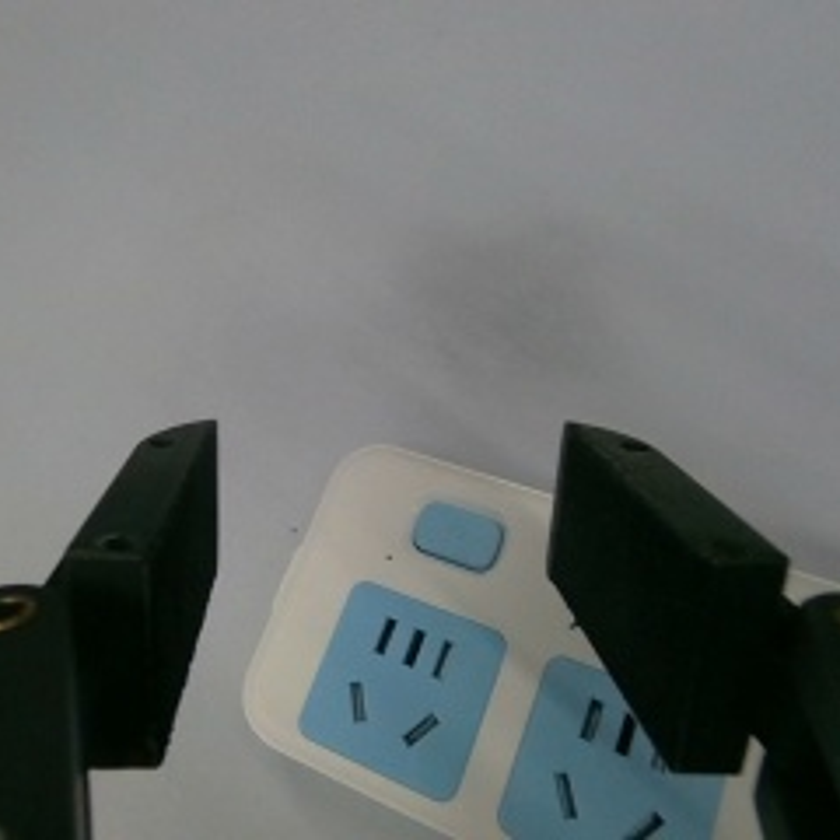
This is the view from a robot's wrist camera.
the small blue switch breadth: 12 mm
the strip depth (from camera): 153 mm
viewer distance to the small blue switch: 161 mm
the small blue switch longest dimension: 17 mm
